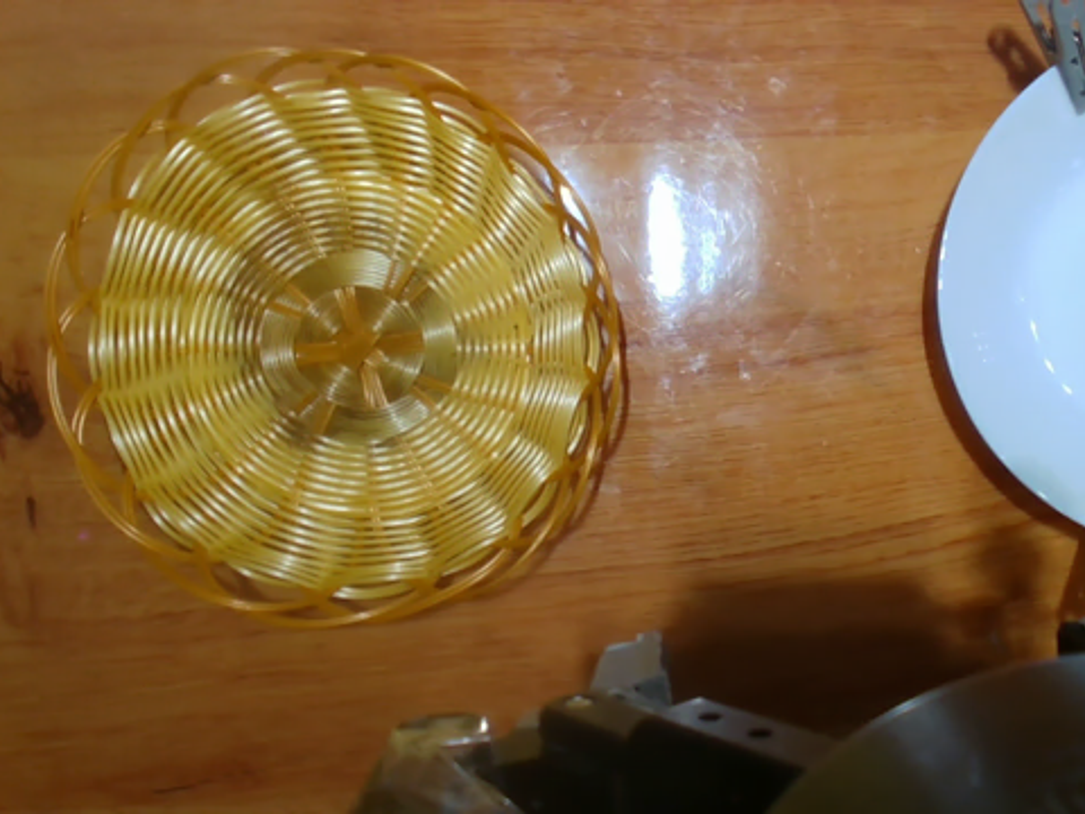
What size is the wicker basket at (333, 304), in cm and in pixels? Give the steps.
True span ≈ 22.7 cm
Edges: (49, 347), (621, 328)
Apparent span = sqrt((621 - 49)^2 + (347 - 328)^2) = 572 px
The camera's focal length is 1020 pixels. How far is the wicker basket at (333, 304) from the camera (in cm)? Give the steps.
Depth = focal length * true span / apparent span = 1020 * 22.7 / 572 = 40.5 cm
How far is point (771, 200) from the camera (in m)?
0.423
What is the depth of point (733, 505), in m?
0.426
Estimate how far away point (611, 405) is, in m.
0.416
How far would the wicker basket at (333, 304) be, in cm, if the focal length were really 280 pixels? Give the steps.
Depth = focal length * true span / apparent span = 280 * 22.7 / 572 = 11.1 cm
